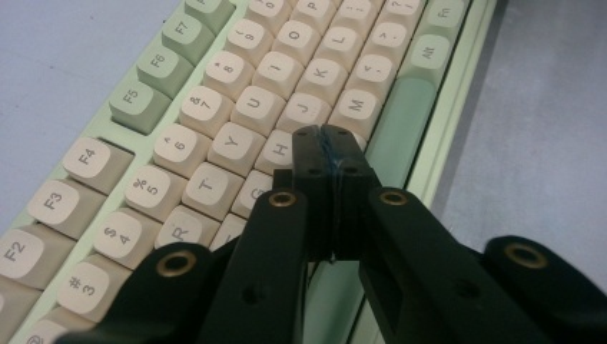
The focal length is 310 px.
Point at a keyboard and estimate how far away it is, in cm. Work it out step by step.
Location: (255, 68)
Opposite edges: (29, 203), (482, 39)
Apparent size = √((482 − 29)² + (203 − 39)²) = 482 px
Actual size ≈ 19.3 cm
Distance = focal length × actual size ÷ apparent size = 310 × 19.3 ÷ 482 = 12.4 cm
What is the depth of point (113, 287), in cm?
10.2
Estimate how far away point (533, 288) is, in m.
0.054
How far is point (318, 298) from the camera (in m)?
0.098
